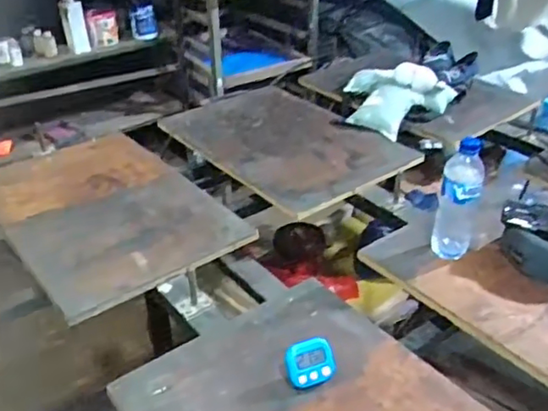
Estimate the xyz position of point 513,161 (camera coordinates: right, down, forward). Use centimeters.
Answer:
(61.8, -11.4, 153.5)

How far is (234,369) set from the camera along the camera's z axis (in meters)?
0.883

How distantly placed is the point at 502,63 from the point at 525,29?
161mm

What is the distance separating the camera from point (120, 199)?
130.9 centimetres

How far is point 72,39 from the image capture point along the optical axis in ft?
8.080

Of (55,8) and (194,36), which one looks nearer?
(55,8)

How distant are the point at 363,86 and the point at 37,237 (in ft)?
3.281

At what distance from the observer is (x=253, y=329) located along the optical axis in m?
0.957

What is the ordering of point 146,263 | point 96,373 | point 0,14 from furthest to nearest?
point 0,14 > point 96,373 > point 146,263

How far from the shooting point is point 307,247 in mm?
1874

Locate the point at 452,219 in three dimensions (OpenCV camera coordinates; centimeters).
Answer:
(32.4, 2.6, 107.6)

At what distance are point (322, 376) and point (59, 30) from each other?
2.088m

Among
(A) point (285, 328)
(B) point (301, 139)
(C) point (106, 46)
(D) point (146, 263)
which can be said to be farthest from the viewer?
(C) point (106, 46)

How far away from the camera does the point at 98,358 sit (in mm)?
2000

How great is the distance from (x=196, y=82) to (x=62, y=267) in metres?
1.952

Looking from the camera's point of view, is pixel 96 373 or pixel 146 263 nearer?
pixel 146 263

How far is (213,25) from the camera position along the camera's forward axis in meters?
2.408

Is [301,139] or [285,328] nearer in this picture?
[285,328]

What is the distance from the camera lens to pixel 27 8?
2285 mm

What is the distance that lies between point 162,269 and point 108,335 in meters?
1.055

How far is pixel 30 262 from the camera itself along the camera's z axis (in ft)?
3.616

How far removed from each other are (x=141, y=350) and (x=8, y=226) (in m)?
1.025

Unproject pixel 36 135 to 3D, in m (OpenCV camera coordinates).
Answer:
(-1.080, -0.320, 2.646)
